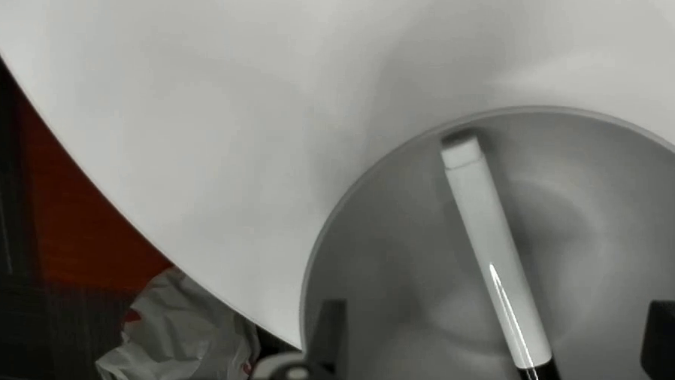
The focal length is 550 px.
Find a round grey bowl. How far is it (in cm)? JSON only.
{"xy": [625, 225], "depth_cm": 25.1}
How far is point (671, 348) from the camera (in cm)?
14.4
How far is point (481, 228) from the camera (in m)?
0.22
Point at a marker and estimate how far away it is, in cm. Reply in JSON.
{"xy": [464, 161], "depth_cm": 20.9}
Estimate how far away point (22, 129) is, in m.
0.98
